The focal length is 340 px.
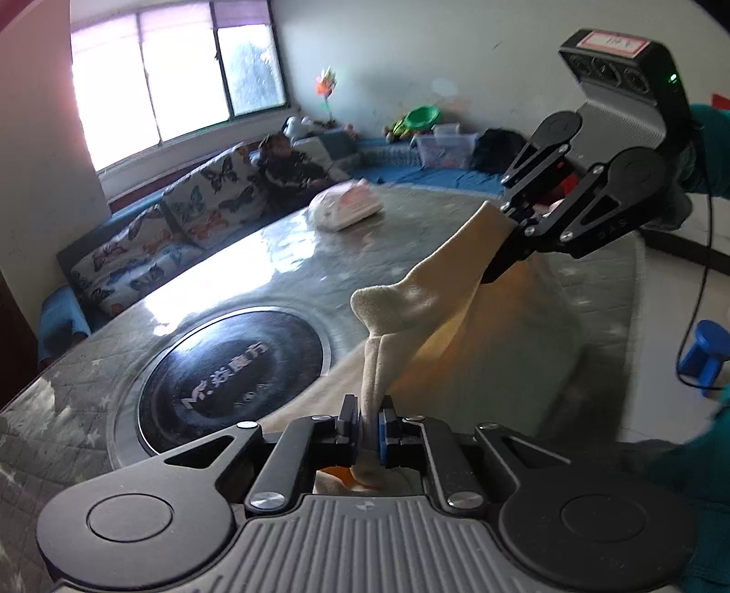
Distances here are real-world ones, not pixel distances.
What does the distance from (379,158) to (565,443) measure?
2481 mm

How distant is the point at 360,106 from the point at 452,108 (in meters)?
0.856

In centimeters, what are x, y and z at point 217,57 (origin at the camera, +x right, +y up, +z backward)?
(-131.9, 232.1, -207.5)

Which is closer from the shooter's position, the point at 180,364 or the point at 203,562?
the point at 203,562

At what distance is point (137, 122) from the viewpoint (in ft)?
6.027

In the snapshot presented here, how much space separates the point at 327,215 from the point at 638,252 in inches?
19.63

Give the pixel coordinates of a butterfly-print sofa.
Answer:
(182, 227)

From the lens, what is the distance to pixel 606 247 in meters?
0.395

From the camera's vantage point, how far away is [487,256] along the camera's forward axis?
0.182m

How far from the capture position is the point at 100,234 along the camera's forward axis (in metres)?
1.330

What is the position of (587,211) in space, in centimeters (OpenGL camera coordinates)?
(11.9, 6.0, -14.9)

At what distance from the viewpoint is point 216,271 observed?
47.3cm

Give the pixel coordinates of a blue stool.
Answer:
[704, 351]

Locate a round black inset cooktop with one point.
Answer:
[232,370]

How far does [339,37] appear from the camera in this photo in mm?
2161

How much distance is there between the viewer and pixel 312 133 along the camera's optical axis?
2.099 metres

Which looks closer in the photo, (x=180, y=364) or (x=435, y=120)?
(x=180, y=364)

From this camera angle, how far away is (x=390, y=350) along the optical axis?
15.1 cm

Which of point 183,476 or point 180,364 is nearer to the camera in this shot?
point 183,476

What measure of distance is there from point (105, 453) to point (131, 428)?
0.039m
